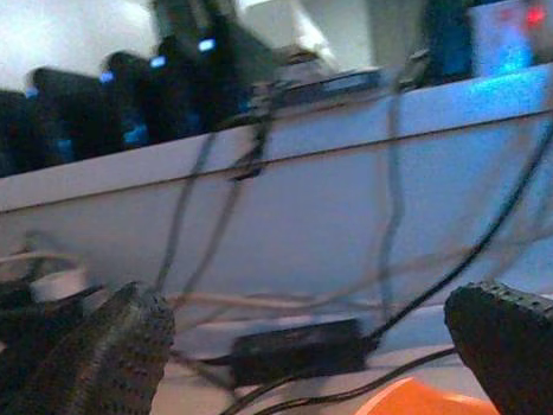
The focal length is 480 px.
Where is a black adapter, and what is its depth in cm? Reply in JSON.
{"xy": [315, 350], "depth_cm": 44.5}
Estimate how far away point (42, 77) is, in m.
0.544
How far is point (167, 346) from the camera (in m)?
0.100
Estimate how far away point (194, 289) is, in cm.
51.2
